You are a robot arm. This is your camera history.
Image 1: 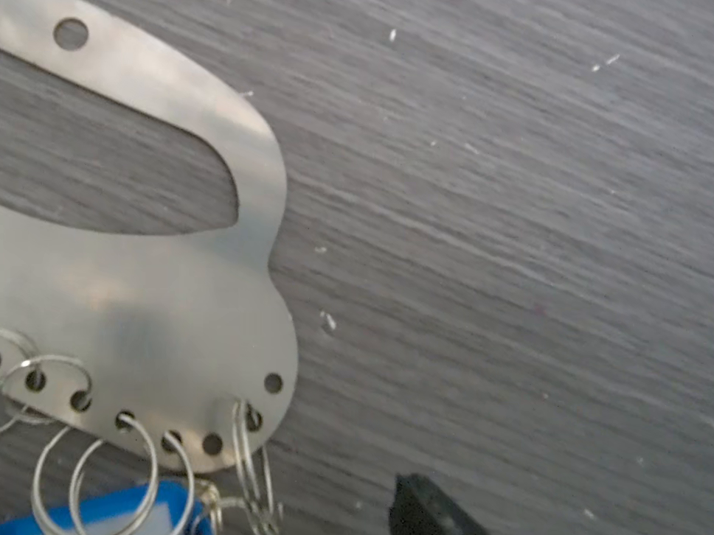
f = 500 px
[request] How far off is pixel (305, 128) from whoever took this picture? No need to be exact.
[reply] The estimated depth of pixel (305, 128) from the camera is 121mm.
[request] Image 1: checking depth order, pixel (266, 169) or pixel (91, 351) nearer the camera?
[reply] From the camera's viewpoint, the closer of pixel (266, 169) and pixel (91, 351) is pixel (91, 351).
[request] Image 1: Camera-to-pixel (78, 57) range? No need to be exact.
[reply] The z-distance from the camera to pixel (78, 57) is 99mm.
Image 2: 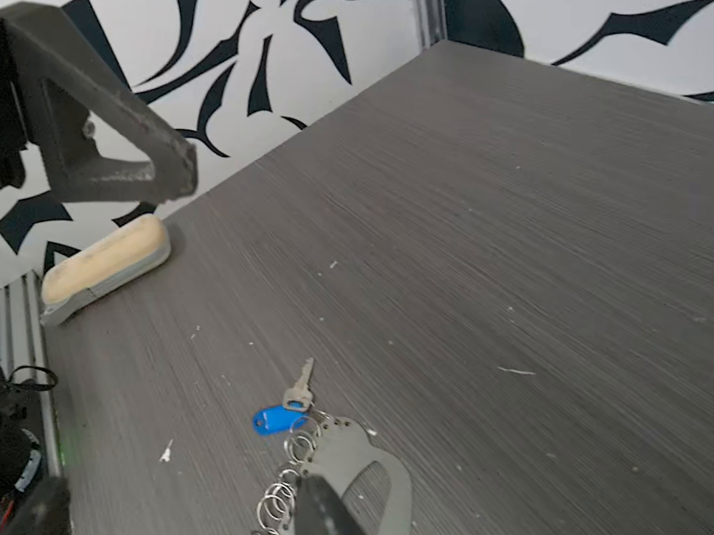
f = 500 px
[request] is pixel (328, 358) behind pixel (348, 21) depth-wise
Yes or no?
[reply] No
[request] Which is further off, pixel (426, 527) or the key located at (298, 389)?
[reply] Between pixel (426, 527) and the key located at (298, 389), the object deeper in the scene is the key located at (298, 389).
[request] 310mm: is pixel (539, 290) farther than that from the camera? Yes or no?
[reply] Yes
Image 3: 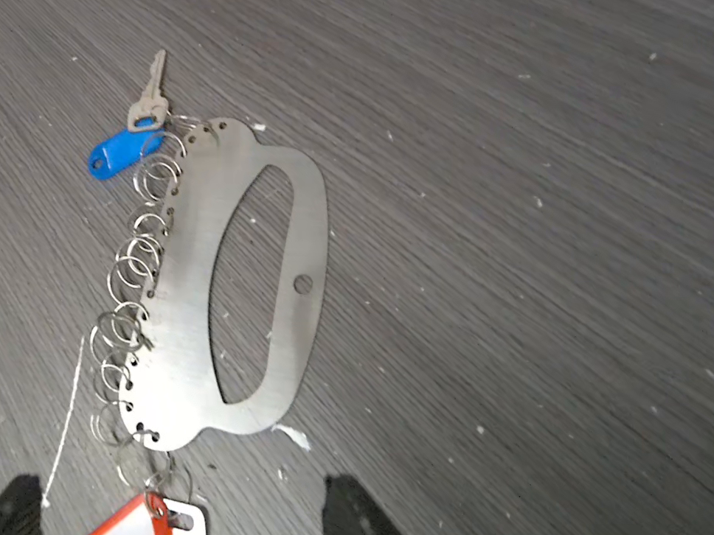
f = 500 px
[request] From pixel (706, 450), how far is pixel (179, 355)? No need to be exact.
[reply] A straight line from pixel (706, 450) to pixel (179, 355) would be 177mm long.
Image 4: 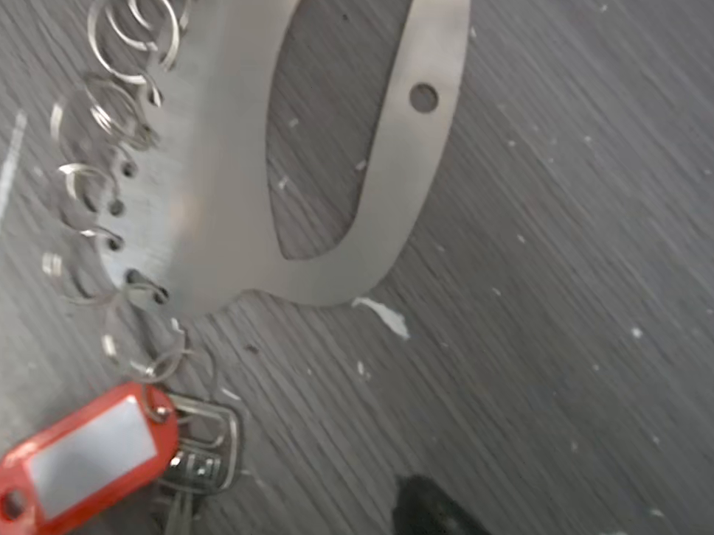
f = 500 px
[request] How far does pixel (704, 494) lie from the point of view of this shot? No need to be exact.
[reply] The range from the camera to pixel (704, 494) is 165mm.
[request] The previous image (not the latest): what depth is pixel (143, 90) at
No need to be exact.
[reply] Looking through the camera, pixel (143, 90) is about 256mm away.
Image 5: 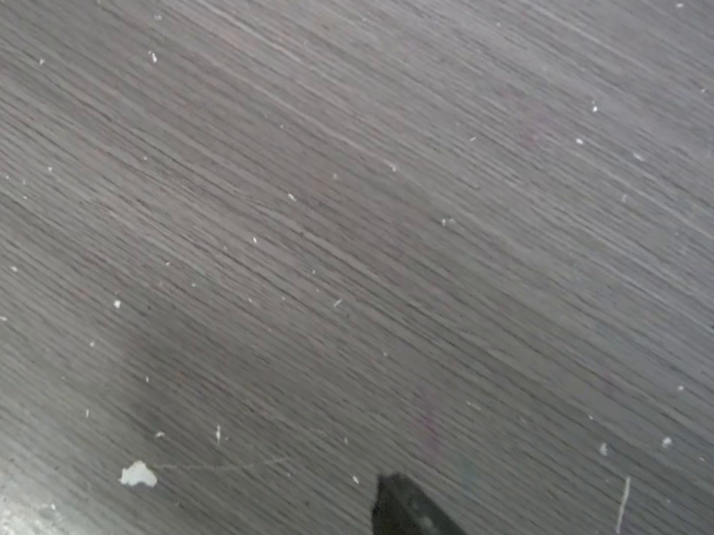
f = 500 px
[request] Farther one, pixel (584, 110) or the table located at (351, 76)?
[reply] Given pixel (584, 110) and the table located at (351, 76), the farther one from the lens is pixel (584, 110).
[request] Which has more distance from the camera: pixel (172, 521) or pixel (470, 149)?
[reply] In this photo, of pixel (470, 149) and pixel (172, 521), the more distant one is pixel (470, 149).
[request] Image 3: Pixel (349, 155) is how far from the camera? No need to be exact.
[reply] Seen from the camera, pixel (349, 155) lies at a depth of 236mm.
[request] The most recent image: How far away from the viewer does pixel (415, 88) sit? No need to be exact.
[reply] The camera sees pixel (415, 88) at a depth of 194mm.
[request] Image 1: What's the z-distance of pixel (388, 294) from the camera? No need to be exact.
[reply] The estimated depth of pixel (388, 294) from the camera is 125mm.
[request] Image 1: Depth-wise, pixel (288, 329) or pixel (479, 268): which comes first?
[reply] Between pixel (288, 329) and pixel (479, 268), the lens is nearest to pixel (288, 329).
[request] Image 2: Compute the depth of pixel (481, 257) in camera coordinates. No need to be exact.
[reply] Along the camera's viewing axis, pixel (481, 257) is 529mm out.
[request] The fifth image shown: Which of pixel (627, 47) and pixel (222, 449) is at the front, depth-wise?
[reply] Measured from the camera, the closer of pixel (627, 47) and pixel (222, 449) is pixel (222, 449).
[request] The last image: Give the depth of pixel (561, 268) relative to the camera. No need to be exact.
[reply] Pixel (561, 268) is at a depth of 205mm.
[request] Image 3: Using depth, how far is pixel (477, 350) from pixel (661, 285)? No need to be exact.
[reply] The Euclidean distance from pixel (477, 350) to pixel (661, 285) measures 62mm.
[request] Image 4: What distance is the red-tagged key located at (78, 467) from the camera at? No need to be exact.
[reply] In camera coordinates, the red-tagged key located at (78, 467) has a depth of 109mm.
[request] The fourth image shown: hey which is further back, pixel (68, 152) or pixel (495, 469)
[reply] Between pixel (68, 152) and pixel (495, 469), the one lying at greater depth is pixel (495, 469).
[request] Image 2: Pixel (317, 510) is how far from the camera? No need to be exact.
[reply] Pixel (317, 510) lies at roughly 86mm from the camera.
